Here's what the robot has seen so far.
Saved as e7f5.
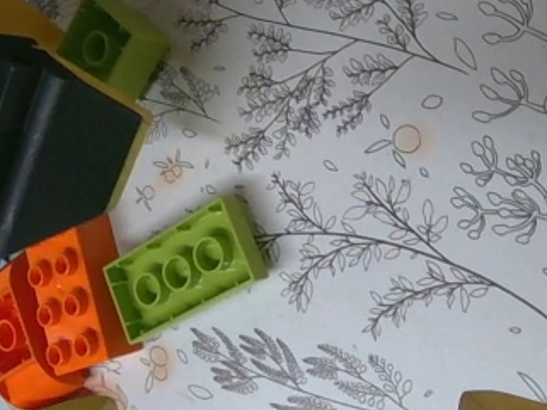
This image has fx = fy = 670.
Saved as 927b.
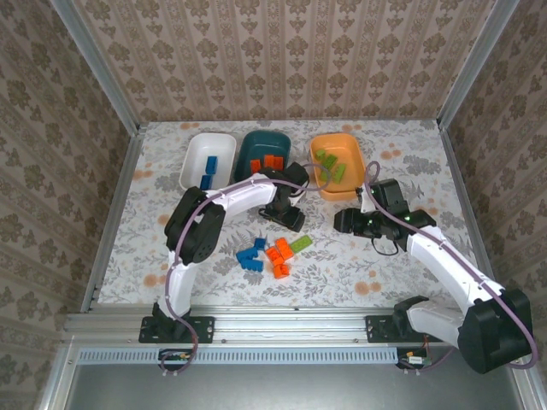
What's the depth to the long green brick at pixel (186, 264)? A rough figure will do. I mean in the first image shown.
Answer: 9 inches.
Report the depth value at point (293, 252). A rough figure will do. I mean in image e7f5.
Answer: 9 inches.
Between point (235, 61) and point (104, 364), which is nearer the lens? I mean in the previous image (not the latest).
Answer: Point (235, 61).
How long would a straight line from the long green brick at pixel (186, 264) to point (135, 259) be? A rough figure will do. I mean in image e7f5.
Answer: 1 inch.
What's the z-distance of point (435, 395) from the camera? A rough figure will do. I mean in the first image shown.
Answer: 8 inches.
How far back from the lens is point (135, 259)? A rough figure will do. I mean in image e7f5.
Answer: 10 inches.
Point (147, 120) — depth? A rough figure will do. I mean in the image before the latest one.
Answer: 8 inches.
